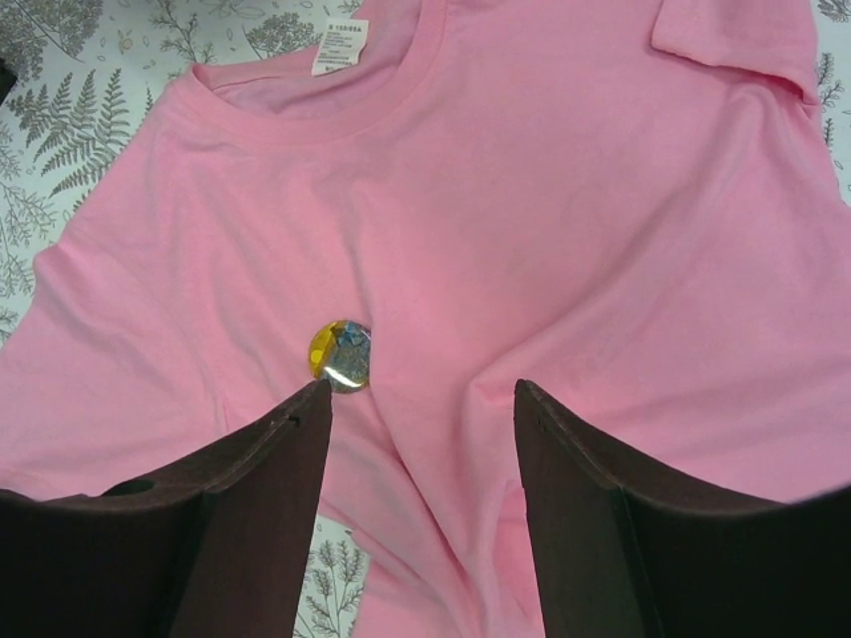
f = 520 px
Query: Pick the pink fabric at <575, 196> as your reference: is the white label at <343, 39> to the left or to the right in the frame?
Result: Left.
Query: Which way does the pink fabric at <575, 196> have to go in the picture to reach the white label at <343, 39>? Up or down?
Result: Up.
